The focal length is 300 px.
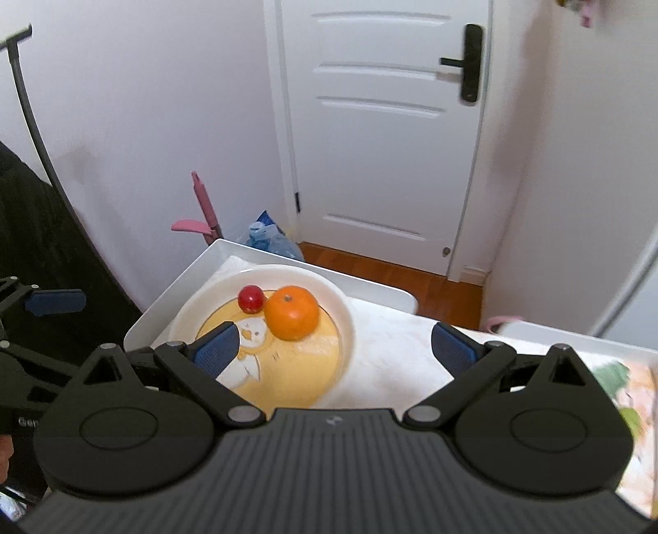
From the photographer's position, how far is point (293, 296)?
1.006 ft

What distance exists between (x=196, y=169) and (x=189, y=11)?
1.712 ft

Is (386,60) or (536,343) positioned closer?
(536,343)

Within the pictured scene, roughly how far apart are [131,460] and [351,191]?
132.0 centimetres

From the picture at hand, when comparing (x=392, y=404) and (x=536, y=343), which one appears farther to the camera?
(x=536, y=343)

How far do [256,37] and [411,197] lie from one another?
0.894 meters

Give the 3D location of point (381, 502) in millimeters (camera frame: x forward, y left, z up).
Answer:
(34, -7, -38)

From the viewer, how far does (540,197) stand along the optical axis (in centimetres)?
71.4

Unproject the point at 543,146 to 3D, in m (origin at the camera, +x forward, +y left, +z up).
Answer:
(0.717, -0.628, 0.316)

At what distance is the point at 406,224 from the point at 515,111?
0.673 metres

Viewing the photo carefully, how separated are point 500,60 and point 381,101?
0.463 meters

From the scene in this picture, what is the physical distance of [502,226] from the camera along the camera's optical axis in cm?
111.5

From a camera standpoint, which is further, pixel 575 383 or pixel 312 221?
pixel 312 221

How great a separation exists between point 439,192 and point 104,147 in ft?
3.732

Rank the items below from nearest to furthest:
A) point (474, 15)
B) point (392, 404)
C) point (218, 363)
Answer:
point (218, 363) → point (392, 404) → point (474, 15)

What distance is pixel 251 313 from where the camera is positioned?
13.46 inches

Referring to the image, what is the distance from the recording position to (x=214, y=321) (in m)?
0.332

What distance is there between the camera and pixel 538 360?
3.00 inches

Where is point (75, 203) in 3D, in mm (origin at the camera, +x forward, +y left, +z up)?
(521, 599, 116)

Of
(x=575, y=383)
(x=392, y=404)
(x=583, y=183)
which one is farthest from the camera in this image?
(x=583, y=183)

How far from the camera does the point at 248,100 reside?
3.342 ft

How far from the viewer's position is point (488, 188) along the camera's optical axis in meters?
1.043

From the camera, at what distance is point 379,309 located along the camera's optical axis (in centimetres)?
34.5
